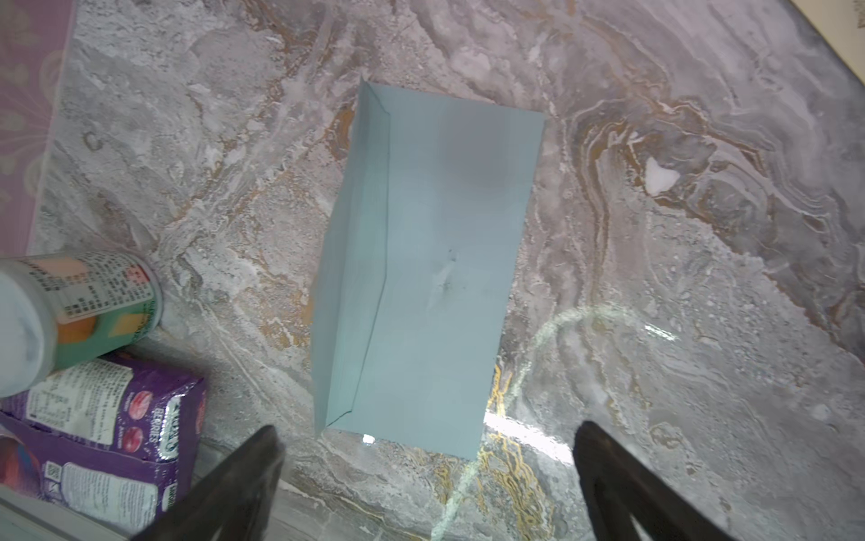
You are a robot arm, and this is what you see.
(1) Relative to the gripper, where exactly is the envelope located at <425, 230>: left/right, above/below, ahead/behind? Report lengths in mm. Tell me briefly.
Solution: About 3 mm to the left, 18 mm up and 124 mm forward.
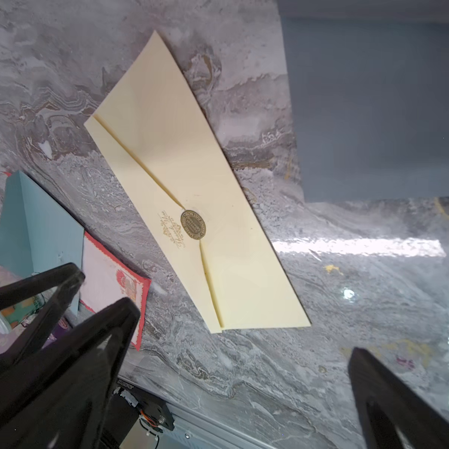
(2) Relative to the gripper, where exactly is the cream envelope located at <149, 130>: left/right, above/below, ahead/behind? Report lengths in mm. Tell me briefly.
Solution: About 60 mm to the left, 60 mm up and 136 mm forward.
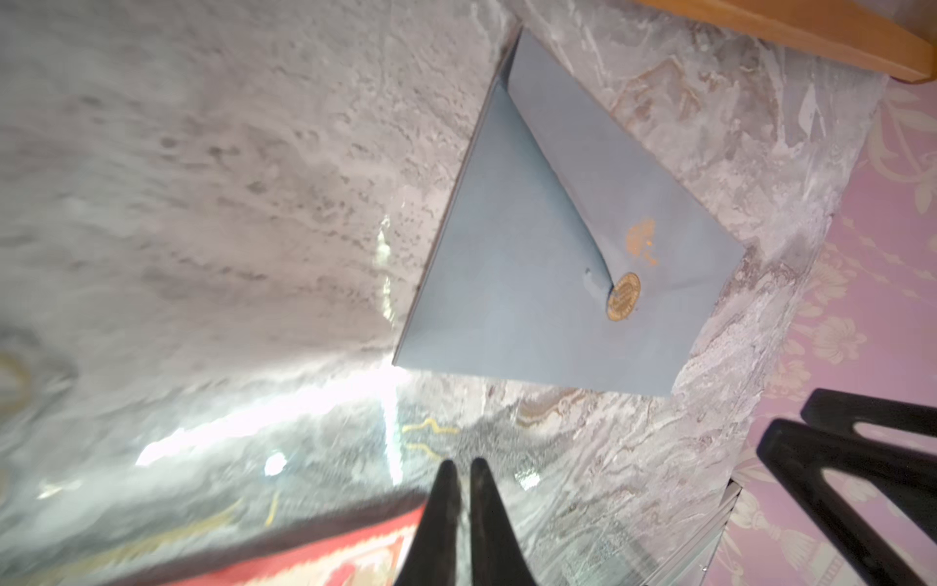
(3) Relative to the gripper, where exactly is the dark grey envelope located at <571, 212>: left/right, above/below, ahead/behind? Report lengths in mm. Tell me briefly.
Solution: About 44 mm to the right, 53 mm up and 72 mm forward.
